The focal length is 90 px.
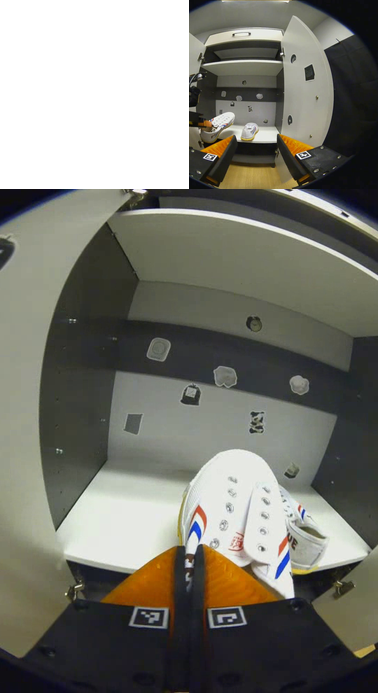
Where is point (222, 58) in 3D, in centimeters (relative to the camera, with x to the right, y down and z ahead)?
(-52.6, -39.7, 55.9)

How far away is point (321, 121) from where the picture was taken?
15.3 cm

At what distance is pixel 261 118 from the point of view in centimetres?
64.7

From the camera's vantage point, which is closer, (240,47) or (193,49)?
(193,49)

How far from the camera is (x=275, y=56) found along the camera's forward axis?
676 mm

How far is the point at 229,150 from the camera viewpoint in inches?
2.99

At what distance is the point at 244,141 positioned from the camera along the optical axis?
327 mm

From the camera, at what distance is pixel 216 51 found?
40.7 cm

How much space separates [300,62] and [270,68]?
1.052 ft

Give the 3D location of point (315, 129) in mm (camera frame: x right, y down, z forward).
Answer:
(81, 86, 165)

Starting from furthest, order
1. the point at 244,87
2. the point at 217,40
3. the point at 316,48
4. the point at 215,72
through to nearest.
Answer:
the point at 244,87, the point at 215,72, the point at 217,40, the point at 316,48

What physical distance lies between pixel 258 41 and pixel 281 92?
41.7 cm

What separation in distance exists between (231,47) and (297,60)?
0.51 metres

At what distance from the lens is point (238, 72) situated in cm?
54.1

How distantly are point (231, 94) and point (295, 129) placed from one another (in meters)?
0.57

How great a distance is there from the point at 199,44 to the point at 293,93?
61.1 centimetres

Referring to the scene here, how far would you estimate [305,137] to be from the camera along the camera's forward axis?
19.6cm

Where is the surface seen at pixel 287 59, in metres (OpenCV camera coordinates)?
(0.029, -0.183, 0.367)

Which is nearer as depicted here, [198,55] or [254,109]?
[198,55]

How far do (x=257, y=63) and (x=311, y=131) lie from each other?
44.5cm

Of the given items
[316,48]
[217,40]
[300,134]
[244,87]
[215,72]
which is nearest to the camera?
[316,48]

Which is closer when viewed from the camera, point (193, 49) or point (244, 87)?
point (193, 49)

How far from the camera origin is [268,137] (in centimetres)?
42.0
